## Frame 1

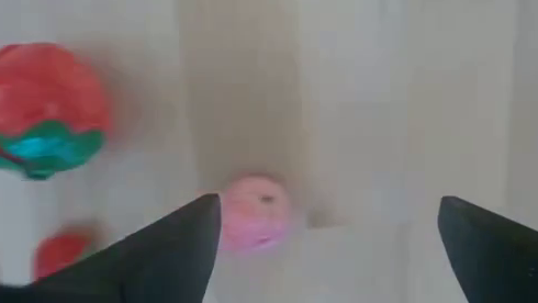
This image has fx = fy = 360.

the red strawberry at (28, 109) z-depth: 12 centimeters
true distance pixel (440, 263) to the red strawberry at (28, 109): 18 centimeters
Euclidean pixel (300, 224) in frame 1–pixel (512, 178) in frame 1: 10 centimeters
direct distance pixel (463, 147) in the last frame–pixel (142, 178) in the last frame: 14 centimeters
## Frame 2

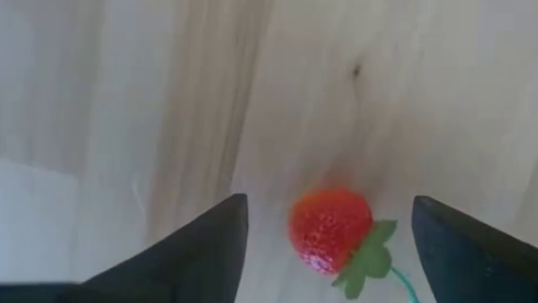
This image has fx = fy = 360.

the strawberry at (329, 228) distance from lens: 10 centimeters
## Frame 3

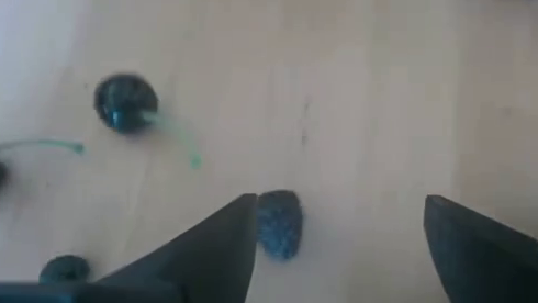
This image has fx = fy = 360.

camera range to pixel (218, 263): 8 centimeters
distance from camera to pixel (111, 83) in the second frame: 11 centimeters
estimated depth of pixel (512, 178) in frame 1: 16 centimeters
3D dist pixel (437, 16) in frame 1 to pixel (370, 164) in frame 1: 7 centimeters
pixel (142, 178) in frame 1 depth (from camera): 16 centimeters
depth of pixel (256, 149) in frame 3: 16 centimeters
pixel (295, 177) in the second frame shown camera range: 12 centimeters
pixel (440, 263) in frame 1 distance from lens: 17 centimeters
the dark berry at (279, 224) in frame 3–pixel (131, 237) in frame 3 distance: 6 centimeters
